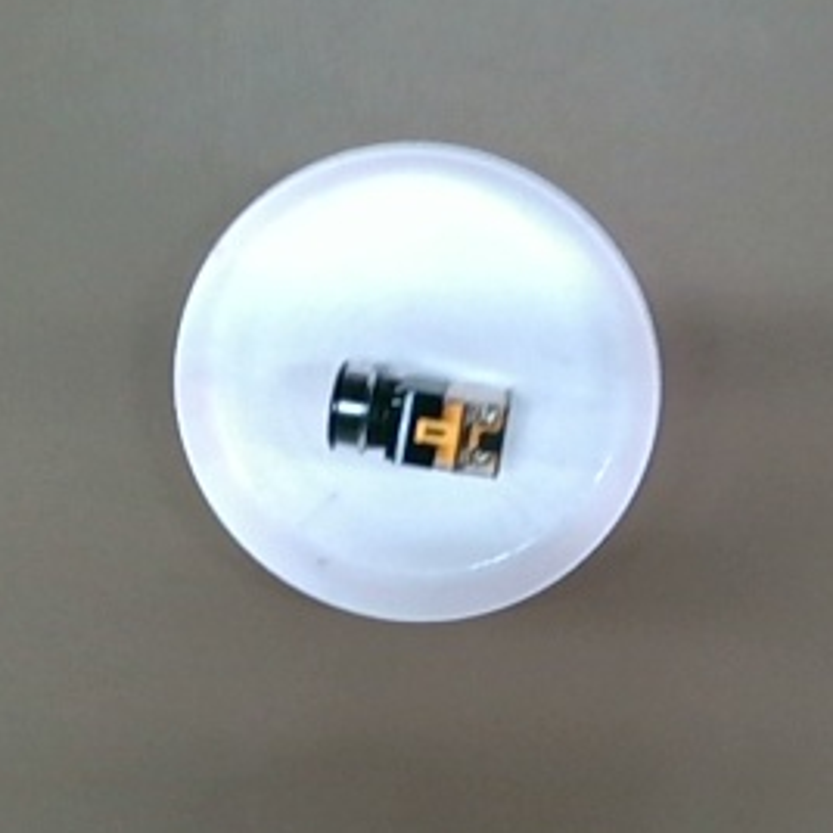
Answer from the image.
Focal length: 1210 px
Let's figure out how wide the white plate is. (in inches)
approximately 7.3 inches
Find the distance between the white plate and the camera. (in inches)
approximately 18.3 inches
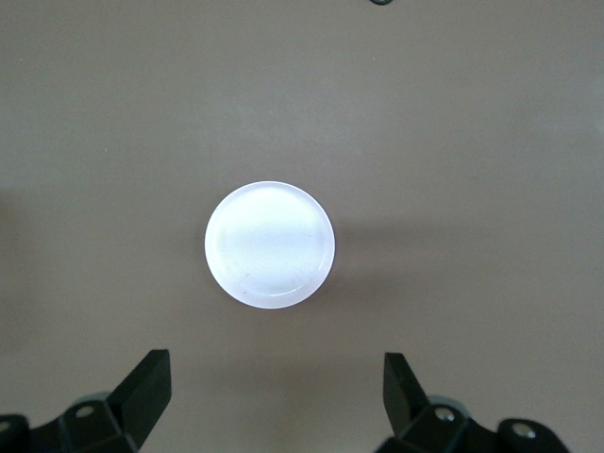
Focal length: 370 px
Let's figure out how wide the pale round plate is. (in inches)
approximately 7.3 inches
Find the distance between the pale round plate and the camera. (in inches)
approximately 21.2 inches
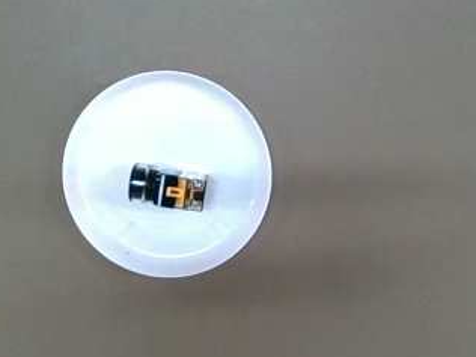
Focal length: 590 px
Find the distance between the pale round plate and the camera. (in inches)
approximately 20.8 inches
